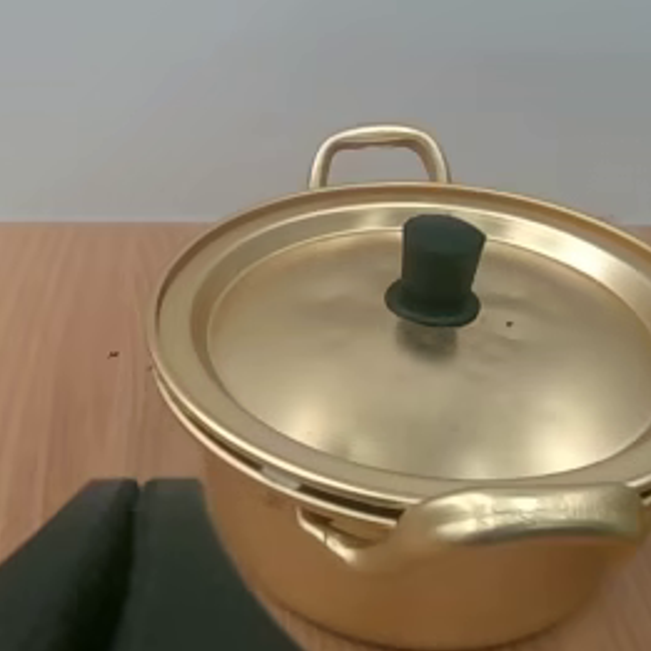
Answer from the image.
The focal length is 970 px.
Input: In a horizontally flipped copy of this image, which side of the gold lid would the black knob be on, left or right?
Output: right
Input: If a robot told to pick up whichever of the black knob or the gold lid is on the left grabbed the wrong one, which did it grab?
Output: the gold lid
